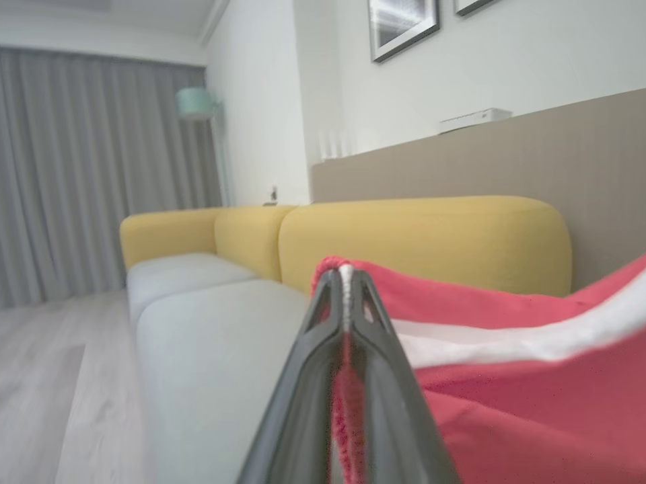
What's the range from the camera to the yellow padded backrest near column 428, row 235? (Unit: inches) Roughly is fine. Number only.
31

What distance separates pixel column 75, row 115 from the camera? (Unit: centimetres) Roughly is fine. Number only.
292

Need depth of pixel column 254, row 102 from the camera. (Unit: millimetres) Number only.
2423

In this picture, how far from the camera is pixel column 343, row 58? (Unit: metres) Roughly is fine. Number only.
1.91

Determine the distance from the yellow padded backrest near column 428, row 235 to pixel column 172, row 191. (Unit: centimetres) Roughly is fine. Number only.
313

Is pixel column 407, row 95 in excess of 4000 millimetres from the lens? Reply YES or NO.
NO

